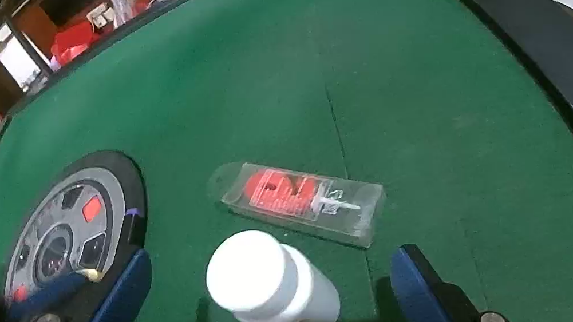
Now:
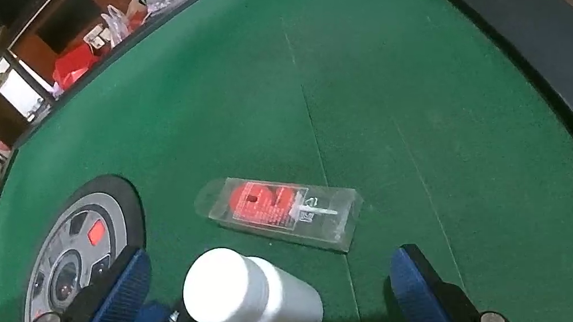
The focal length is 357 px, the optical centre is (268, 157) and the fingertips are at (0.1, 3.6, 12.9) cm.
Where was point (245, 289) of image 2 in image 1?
[281, 277]
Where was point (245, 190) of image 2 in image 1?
[264, 178]
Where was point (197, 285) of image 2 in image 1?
[223, 270]
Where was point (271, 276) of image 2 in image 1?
[302, 266]
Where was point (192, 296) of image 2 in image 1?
[218, 282]
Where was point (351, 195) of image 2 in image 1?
[376, 191]
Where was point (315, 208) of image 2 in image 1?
[339, 201]
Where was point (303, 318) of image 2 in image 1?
[322, 312]
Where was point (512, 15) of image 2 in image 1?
[532, 32]
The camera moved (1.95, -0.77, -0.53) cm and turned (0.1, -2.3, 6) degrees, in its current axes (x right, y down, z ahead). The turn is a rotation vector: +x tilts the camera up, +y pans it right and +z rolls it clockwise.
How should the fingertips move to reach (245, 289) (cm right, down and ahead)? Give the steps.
Match in image 1: (281, 277)
Lens distortion: small
Without the rotation = (281, 277) rotated by (-0.1, 2.3, -6) degrees = (308, 275)
Shift in x = 308 - 245 = 63 px
Pixels from centre = 308 - 268 = 40 px
Depth = (focal length × move right - pixels from centre × move ahead) / shift = (357 × 1.95 - 40 × (-0.53)) / 63 = (696.15 - (-21.2)) / 63 = 717.35 / 63 = 11.4 cm
Right of the camera ≈ -0.8 cm
Down from the camera ≈ 4.5 cm
Offset = (right, down, depth) - fingertips = (-0.8, 4.5, 11.4) - (0.1, 3.6, 12.9) = (-0.9, 0.9, -1.5) cm
Between the fingers? yes
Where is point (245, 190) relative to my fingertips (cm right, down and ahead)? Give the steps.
Match in image 1: (264, 178)
Lens distortion: small
Without the rotation = (264, 178) rotated by (-0.1, 2.3, -6) degrees = (281, 178)
Shift in x = 281 - 245 = 36 px
Pixels from centre = 281 - 268 = 13 px
Depth = (focal length × move right - pixels from centre × move ahead) / shift = (357 × 1.95 - 13 × (-0.53)) / 36 = (696.15 - (-6.89)) / 36 = 703.04 / 36 = 19.5 cm
Right of the camera = (x - centre x) × depth / focal length = (245 - 268) × 19.5 / 357 = -1.3 cm
Down from the camera = (y - centre y) × depth / focal length = (190 - 157) × 19.5 / 357 = 1.8 cm
Offset = (right, down, depth) - fingertips = (-1.3, 1.8, 19.5) - (0.1, 3.6, 12.9) = (-1.4, -1.8, 6.6) cm
Between the fingers? no
